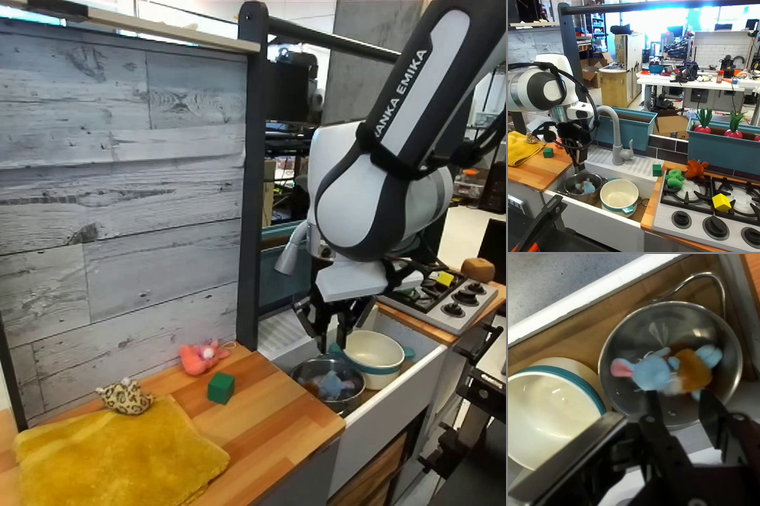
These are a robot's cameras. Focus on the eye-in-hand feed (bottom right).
**Question:** how about the steel pot at (636, 336), is it farther than 20cm from the camera
**Answer:** Yes.

**Question:** How long would a straight line from point (671, 363) to the steel pot at (636, 336) be? Report lengths in cm. A rough figure will do.
**Answer:** Approx. 5cm.

**Question:** What's the extra depth of the cream pot at (543, 408) beyond the blue mouse toy at (650, 375)? Report lengths in cm. A rough figure will do.
**Answer:** Approx. 6cm.

**Question:** How far does the camera sit from point (525, 453)? Report lengths in cm. A rough figure will do.
**Answer:** Approx. 30cm.

**Question:** Which of point (547, 339) or point (703, 453) is the shorter distance from the camera?
**Answer:** Point (703, 453).

**Question:** How far away from the viewer does point (758, 317) sit? Report lengths in cm. A rough figure will do.
**Answer:** Approx. 19cm.

